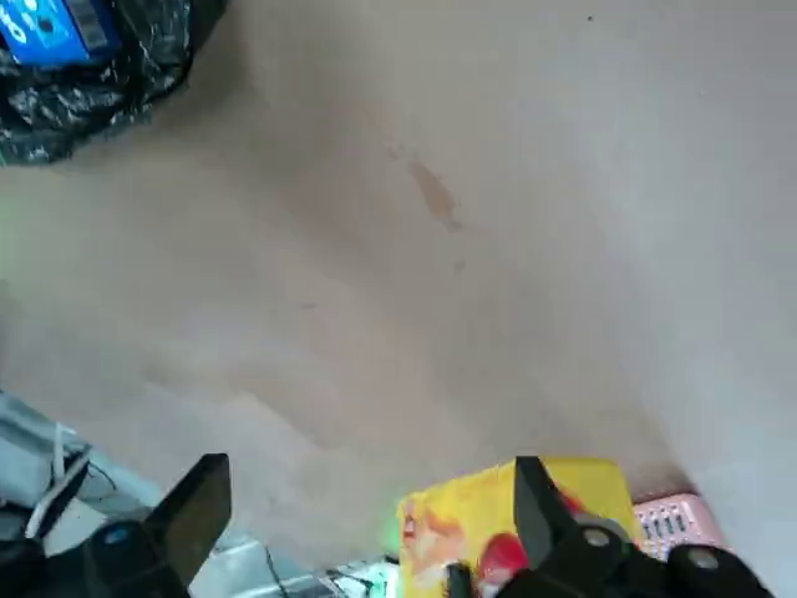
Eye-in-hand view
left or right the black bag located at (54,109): left
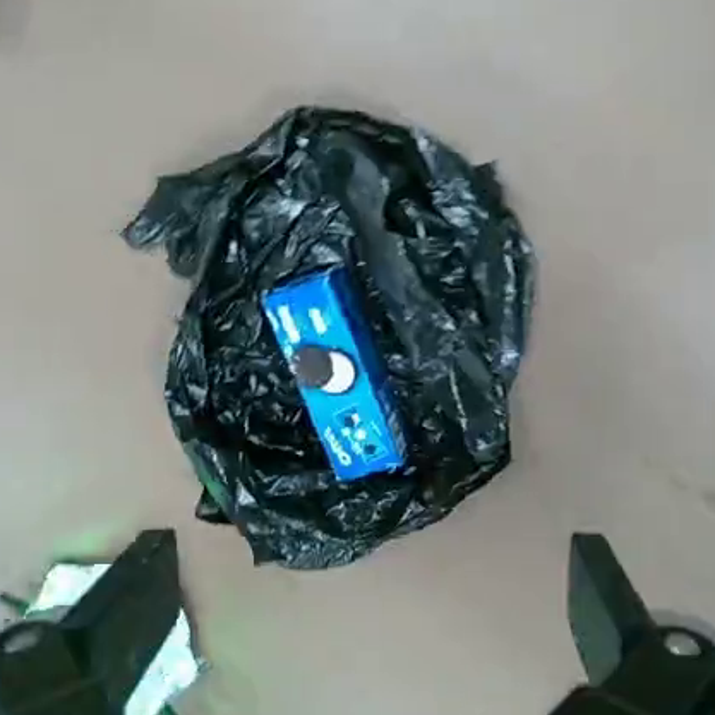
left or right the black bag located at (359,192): left
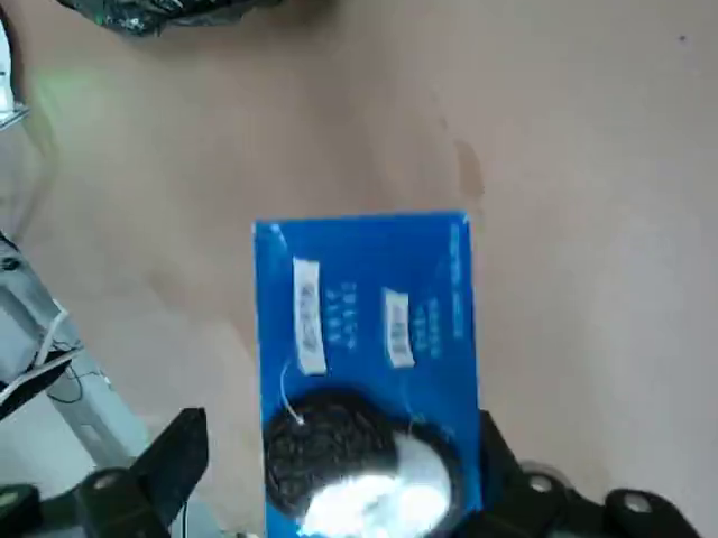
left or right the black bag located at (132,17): left
